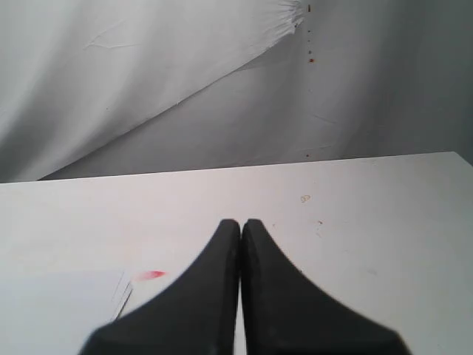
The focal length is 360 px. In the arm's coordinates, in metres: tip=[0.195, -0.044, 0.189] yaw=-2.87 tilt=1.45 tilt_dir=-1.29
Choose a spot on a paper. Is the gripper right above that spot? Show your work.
Paper: pixel (59, 311)
Going straight down, the gripper lands: below the picture
Offset right in the picture ~ -0.209 m
Offset up in the picture ~ 0.185 m
Picture right, in the arm's axes = (cos(yaw), sin(yaw)) = (cos(-2.87), sin(-2.87)) = (-0.963, -0.268)
Picture up, in the arm's axes = (-sin(yaw), cos(yaw)) = (0.268, -0.963)
Move = offset right * picture right + offset up * picture up = -0.209 * (-0.963, -0.268) + 0.185 * (0.268, -0.963) = (0.251, -0.122) m
Goal = tip + move = (0.195, -0.044) + (0.251, -0.122) = (0.446, -0.166) m
Distance to move = sqrt(0.251**2 + (-0.122)**2) = 0.279 m
Lined up (within 0.02 m)? 0.279 >= 0.02, so no
